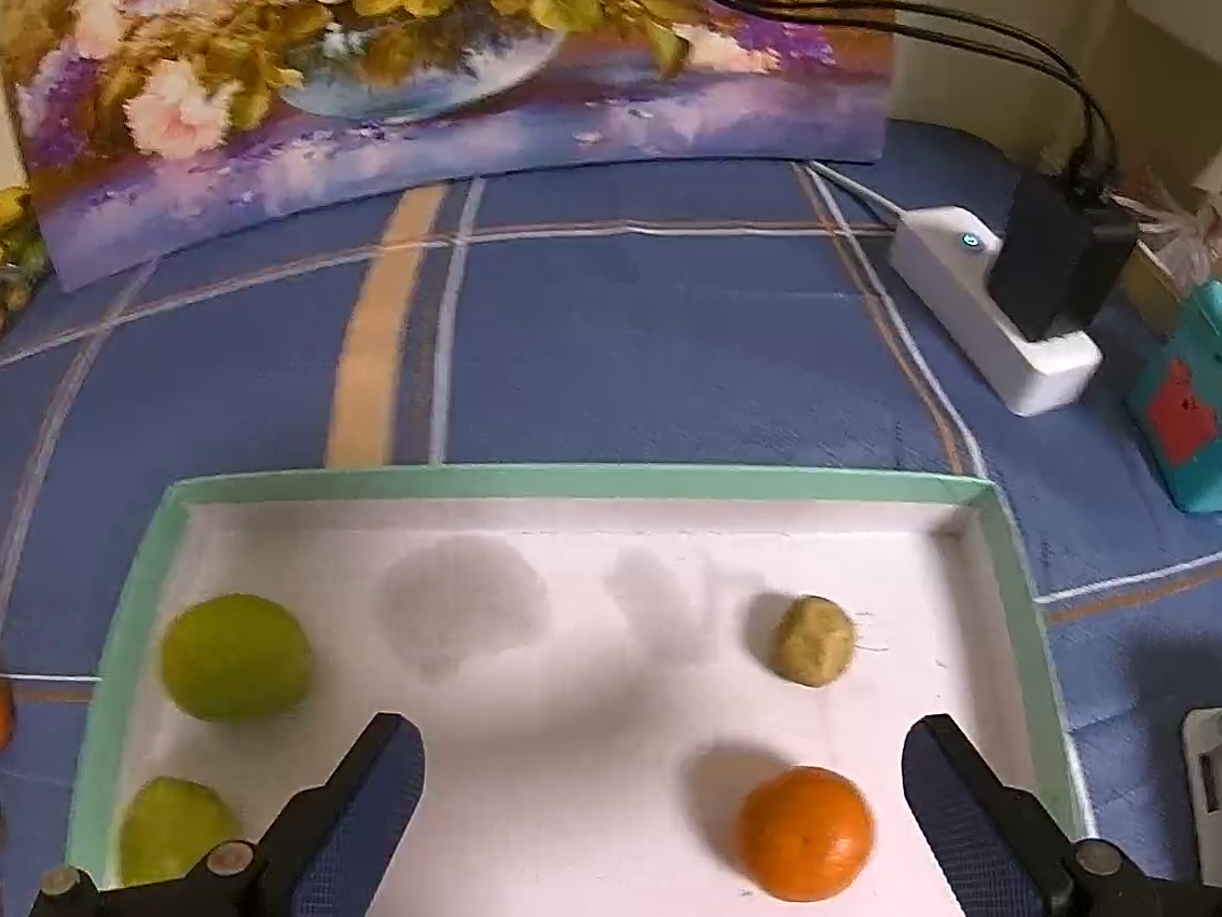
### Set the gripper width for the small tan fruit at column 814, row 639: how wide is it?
0.9 in

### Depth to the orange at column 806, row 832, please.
5.6 in

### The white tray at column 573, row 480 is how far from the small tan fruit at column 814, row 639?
3.3 in

